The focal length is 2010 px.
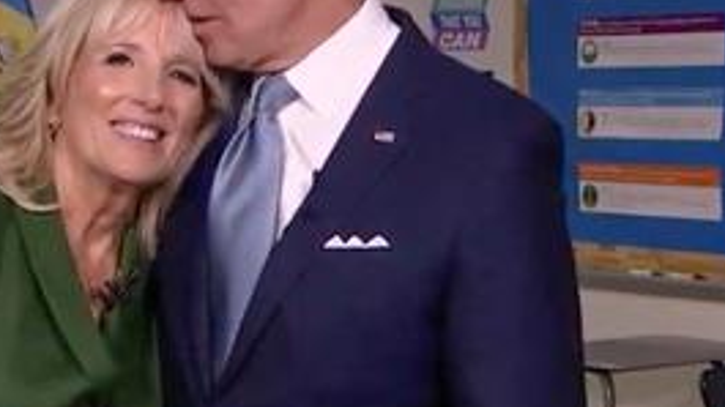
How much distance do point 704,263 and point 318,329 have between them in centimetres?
451

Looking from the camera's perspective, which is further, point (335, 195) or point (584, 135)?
point (584, 135)

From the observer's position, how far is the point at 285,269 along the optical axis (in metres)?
1.62

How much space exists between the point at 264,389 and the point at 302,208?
150 millimetres

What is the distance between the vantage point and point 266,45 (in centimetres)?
166

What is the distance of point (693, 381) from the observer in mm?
6065

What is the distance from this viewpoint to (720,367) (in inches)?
208

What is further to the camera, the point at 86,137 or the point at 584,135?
the point at 584,135

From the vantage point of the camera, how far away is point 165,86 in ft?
5.72

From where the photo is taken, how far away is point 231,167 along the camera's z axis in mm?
1720

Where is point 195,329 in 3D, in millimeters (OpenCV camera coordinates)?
(-142, 107, 1706)

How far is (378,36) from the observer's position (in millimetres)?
1701

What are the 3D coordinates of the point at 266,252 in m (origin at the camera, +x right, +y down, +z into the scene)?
(-0.08, 0.04, 1.66)

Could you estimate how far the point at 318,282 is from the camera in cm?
161

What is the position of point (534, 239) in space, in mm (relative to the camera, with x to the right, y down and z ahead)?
(135, 28, 1600)

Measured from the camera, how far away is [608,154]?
20.6ft

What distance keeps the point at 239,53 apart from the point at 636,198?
464cm

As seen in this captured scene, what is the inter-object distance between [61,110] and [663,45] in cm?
446

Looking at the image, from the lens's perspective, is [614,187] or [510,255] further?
[614,187]

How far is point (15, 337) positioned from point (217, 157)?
0.24 m

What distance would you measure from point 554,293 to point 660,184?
456 cm
